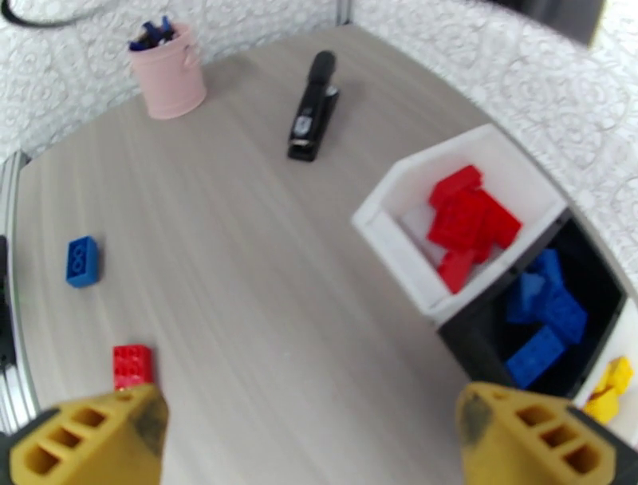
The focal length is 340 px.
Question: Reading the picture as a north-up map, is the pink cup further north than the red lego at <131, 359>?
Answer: yes

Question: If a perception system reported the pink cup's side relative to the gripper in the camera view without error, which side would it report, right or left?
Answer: left

